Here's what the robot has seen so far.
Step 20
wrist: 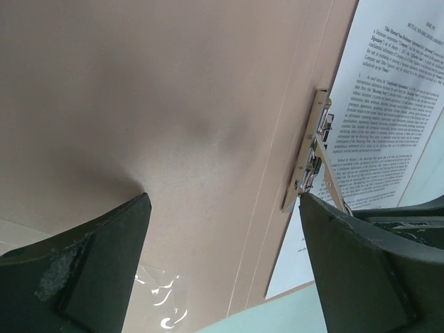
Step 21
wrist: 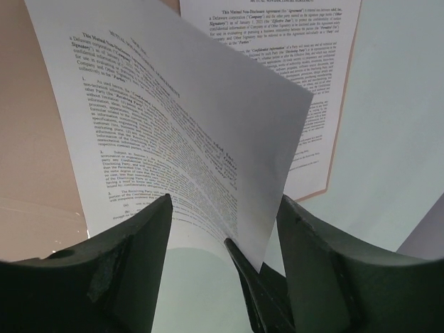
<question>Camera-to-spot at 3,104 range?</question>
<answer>Around 8.3 inches.</answer>
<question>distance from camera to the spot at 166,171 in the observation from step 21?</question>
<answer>Around 11.0 inches.</answer>
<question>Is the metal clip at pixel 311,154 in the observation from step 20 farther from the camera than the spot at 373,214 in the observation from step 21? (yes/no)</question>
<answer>No.</answer>
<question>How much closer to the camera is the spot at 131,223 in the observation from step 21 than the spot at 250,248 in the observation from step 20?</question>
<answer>4.6 inches.</answer>
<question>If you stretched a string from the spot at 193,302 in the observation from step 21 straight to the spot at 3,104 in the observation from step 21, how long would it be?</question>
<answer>Around 13.7 inches.</answer>
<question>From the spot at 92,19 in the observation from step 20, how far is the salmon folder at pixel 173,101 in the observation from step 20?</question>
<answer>Around 1.9 inches.</answer>
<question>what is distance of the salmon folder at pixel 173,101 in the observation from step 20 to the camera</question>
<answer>Around 5.4 inches.</answer>
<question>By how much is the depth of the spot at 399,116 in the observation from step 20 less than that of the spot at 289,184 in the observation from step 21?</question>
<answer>4.9 inches.</answer>
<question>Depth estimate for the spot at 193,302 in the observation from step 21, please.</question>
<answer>Around 16.4 inches.</answer>
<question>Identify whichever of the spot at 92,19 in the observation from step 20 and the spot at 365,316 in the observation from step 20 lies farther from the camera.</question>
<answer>The spot at 92,19 in the observation from step 20.</answer>
